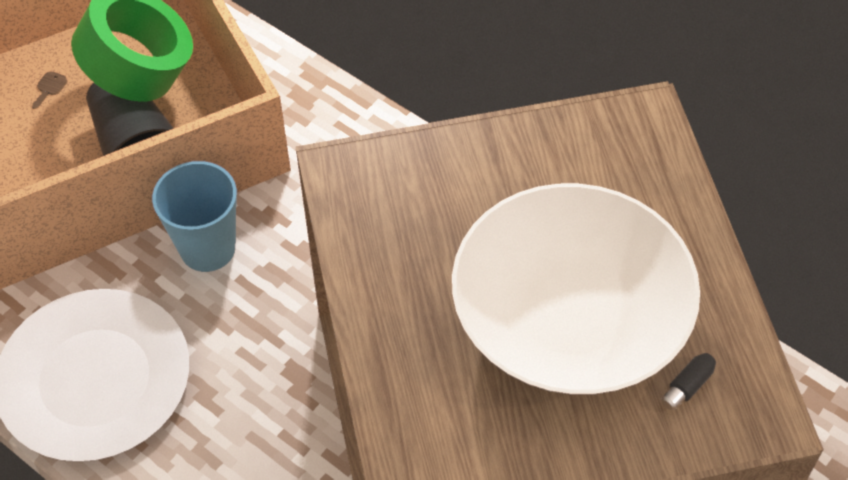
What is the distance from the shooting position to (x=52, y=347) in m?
1.30

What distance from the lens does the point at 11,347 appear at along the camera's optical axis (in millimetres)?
1288

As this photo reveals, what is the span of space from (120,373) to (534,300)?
1.504ft

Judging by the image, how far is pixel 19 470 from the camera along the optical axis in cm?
206.8

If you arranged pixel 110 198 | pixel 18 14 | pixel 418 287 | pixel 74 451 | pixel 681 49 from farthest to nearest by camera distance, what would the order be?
pixel 681 49 → pixel 18 14 → pixel 110 198 → pixel 74 451 → pixel 418 287

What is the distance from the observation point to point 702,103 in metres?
2.45

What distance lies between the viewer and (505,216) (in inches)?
40.35

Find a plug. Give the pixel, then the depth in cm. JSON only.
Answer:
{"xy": [689, 380], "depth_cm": 96.5}

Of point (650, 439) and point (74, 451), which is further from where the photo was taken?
point (74, 451)

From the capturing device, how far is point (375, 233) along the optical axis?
1.06m

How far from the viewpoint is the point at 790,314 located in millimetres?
2210

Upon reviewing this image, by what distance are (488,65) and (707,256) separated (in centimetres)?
150.3

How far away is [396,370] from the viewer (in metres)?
0.99

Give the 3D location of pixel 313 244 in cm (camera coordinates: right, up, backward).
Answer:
(-9.8, -0.4, -121.4)

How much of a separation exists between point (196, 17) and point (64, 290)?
0.36 m

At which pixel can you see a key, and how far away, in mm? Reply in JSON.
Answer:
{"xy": [49, 86], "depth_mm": 1474}

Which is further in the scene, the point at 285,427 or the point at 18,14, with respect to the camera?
the point at 18,14

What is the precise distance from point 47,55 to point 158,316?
0.37 meters

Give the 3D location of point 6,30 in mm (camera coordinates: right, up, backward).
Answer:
(-450, 226, -1483)
